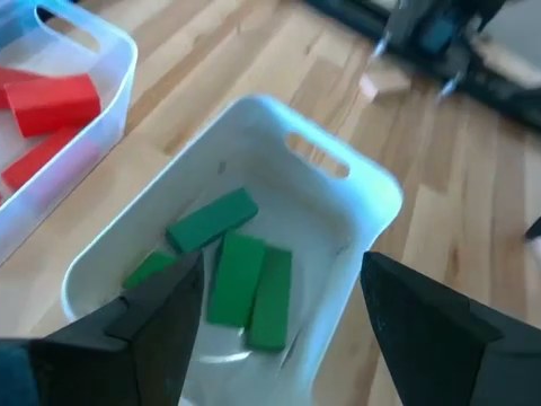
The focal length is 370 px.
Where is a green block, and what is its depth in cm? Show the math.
Location: (232, 210)
Edges: (171, 244), (250, 198)
Span in pixels = sqrt((250 - 171)^2 + (244 - 198)^2) = 91 px
Physical span: about 7.3 cm
Distance from the camera = focal length * physical span / span in pixels = 370 * 7.3 / 91 = 29.7 cm
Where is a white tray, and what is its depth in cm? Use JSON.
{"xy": [325, 214], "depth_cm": 31.8}
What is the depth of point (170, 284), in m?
0.080
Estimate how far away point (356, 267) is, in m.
0.253
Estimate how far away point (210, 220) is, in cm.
28.0
